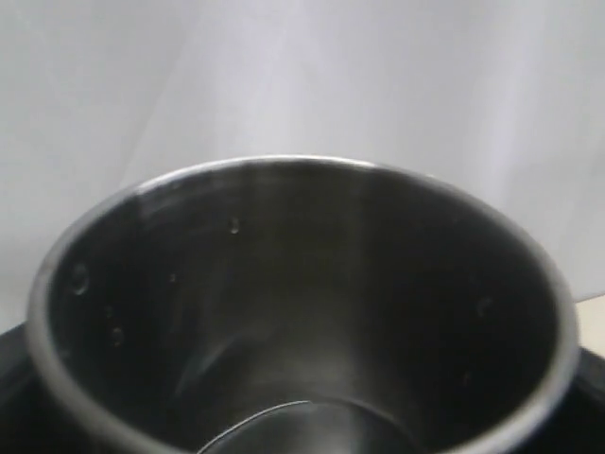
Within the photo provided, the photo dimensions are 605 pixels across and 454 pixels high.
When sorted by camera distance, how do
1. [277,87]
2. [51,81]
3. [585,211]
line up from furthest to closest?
[585,211], [277,87], [51,81]

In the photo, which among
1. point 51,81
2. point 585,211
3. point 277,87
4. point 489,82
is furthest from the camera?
point 585,211

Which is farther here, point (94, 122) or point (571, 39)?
point (571, 39)

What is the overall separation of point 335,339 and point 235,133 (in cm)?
12.1

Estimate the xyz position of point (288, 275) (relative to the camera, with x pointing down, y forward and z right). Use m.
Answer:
(0.021, 0.137, -0.003)

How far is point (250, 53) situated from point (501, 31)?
5.50 inches

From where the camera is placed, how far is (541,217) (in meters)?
0.34

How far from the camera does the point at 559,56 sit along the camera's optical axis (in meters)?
0.28

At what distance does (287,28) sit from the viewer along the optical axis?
21.1cm

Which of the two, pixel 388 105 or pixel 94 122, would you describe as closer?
pixel 94 122

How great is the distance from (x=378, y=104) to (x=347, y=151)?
0.097ft

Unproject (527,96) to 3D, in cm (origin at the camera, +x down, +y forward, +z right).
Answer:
(-6.5, 28.0, 13.5)

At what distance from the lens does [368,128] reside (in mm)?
250

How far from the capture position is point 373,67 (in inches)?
9.25

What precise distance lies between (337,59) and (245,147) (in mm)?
62

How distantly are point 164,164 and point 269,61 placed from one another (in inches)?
2.67

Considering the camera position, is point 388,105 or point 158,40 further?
point 388,105

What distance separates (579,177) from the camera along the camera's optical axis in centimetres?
33.1

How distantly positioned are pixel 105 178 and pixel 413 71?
16.1 centimetres

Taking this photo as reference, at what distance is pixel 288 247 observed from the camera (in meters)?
0.13

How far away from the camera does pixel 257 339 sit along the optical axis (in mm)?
138

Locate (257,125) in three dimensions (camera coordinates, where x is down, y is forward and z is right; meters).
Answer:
(-0.039, 0.226, -0.021)

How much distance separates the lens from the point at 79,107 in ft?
0.64
